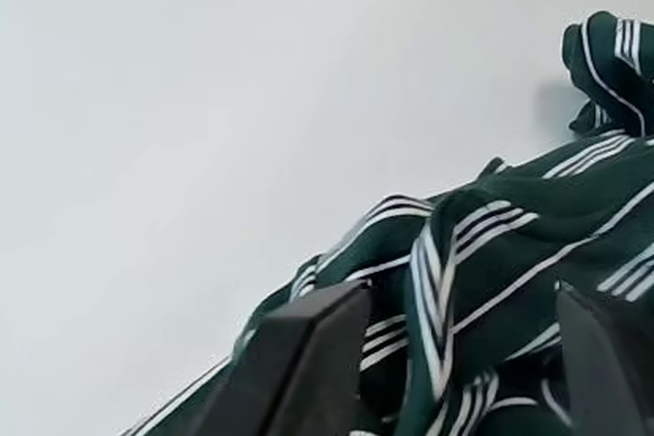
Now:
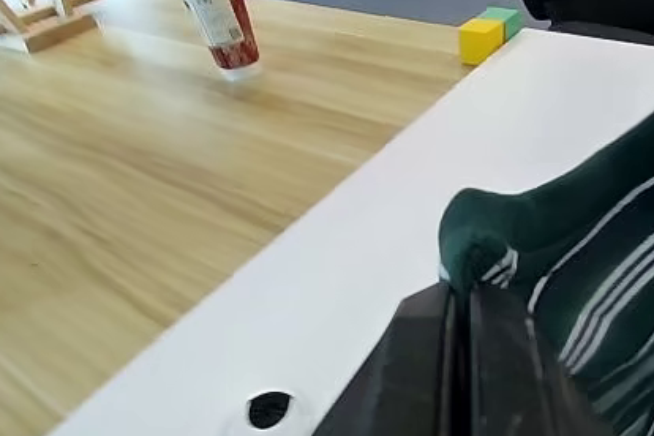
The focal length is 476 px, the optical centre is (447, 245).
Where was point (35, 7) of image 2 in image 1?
out of view
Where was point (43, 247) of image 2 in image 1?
out of view
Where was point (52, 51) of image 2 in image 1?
out of view
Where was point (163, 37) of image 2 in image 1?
out of view
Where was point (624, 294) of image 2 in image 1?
moved
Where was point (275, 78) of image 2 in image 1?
out of view
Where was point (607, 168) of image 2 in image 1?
moved
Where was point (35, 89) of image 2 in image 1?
out of view
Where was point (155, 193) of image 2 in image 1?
out of view
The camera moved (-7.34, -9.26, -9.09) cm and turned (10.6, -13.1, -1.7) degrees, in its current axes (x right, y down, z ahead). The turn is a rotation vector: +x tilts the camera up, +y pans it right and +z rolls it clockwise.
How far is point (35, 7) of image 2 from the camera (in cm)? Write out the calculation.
In image 1: out of view, so can't triangulate
Estimated depth ≈ 79.9 cm
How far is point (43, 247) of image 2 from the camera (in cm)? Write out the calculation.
In image 1: out of view, so can't triangulate
Estimated depth ≈ 43.1 cm
